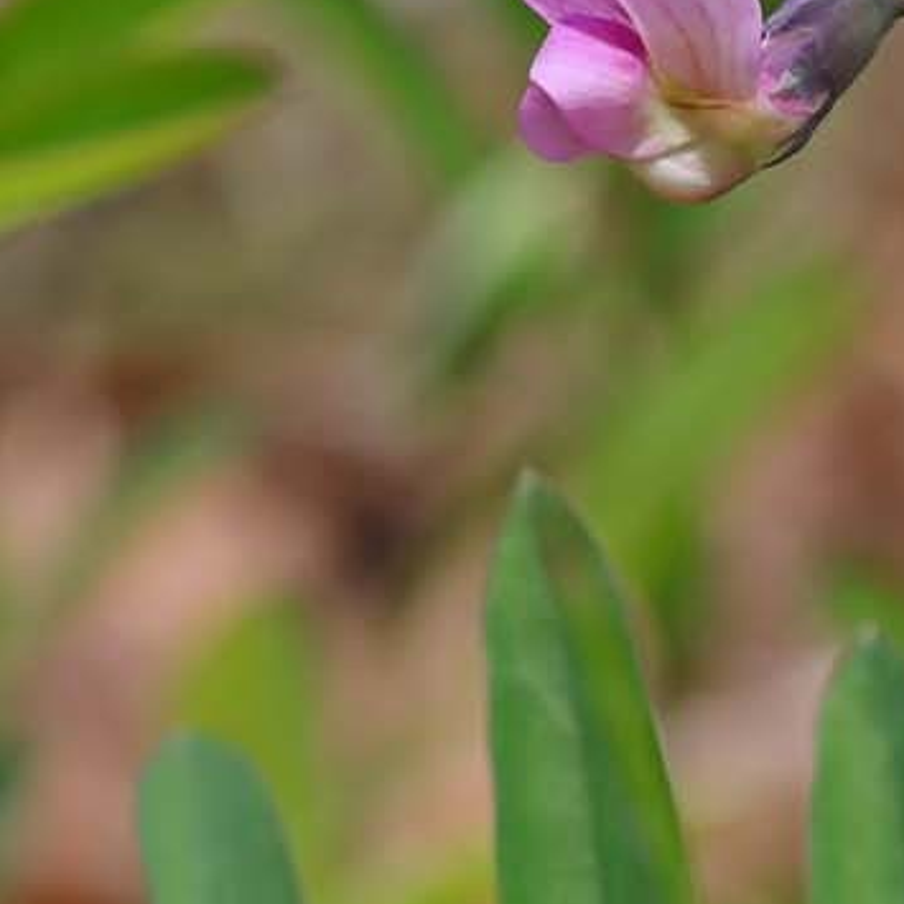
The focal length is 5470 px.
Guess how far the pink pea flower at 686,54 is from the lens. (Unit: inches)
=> 9.1
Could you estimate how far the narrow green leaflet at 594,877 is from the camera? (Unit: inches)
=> 9.8
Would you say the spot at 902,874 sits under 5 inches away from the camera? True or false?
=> false
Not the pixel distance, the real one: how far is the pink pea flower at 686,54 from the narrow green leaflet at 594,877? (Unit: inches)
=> 1.6
